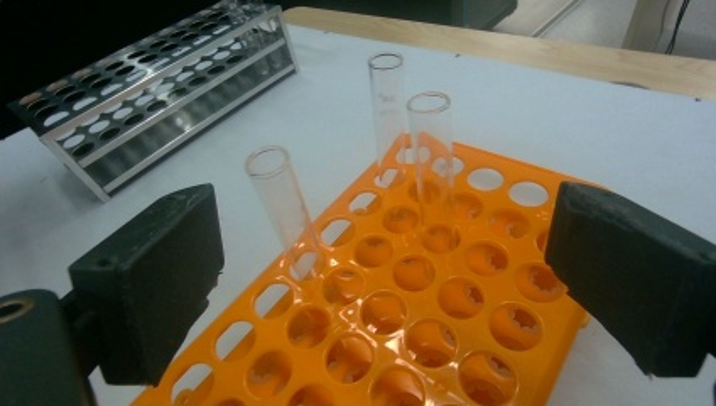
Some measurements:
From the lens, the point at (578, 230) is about three inches away.
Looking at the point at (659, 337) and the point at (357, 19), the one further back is the point at (357, 19).
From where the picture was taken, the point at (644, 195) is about nine inches away.
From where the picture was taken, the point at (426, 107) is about five inches away.
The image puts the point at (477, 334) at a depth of five inches.
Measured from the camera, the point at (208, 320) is nine inches away.
